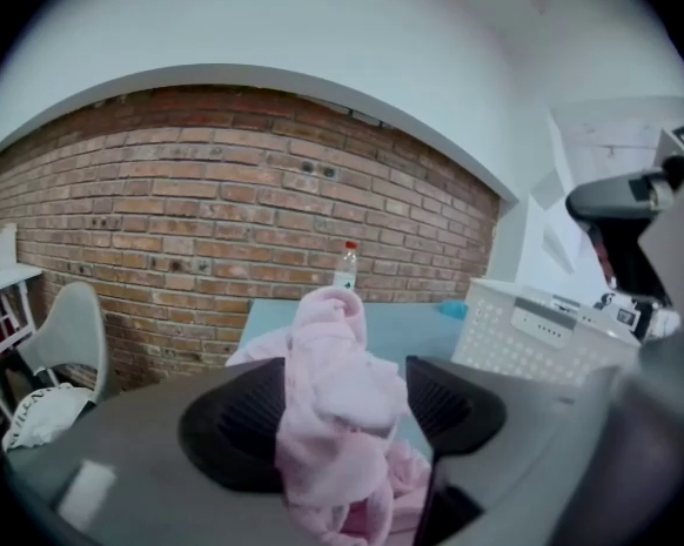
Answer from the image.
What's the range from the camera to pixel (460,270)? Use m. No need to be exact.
Approximately 0.84 m.

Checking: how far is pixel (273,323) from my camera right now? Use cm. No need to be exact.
The depth is 44 cm.

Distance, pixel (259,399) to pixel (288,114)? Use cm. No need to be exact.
Roughly 69 cm in a straight line.

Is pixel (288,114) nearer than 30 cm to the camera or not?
No.

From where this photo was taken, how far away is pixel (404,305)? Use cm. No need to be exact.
It's 72 cm away.

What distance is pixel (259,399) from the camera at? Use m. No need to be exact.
Around 0.06 m.

